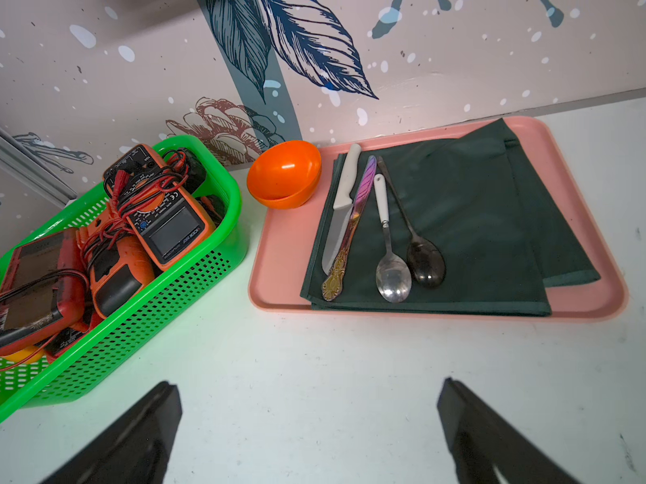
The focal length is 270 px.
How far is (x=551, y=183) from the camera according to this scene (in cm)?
33.6

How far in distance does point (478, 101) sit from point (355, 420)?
0.461 meters

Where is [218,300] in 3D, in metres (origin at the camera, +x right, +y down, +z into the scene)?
(-0.145, 0.075, 0.366)

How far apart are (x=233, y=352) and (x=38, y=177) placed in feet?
2.222

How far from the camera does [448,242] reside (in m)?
0.322

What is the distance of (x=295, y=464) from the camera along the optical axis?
0.253 m

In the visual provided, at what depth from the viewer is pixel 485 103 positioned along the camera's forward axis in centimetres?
44.5

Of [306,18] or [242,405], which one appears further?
[306,18]

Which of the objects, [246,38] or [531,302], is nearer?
[531,302]

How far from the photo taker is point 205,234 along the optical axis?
325 millimetres

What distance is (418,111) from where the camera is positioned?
0.460 meters

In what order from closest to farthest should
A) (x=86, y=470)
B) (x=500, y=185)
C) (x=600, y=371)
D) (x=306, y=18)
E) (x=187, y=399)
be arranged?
(x=86, y=470) < (x=600, y=371) < (x=187, y=399) < (x=500, y=185) < (x=306, y=18)

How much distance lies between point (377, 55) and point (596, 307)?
38.7 centimetres

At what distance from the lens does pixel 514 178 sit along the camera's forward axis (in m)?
0.340

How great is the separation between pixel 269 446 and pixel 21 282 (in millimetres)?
355

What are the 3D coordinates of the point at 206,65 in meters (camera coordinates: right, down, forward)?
(-0.190, -0.267, 0.427)

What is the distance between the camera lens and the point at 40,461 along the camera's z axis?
0.306 m
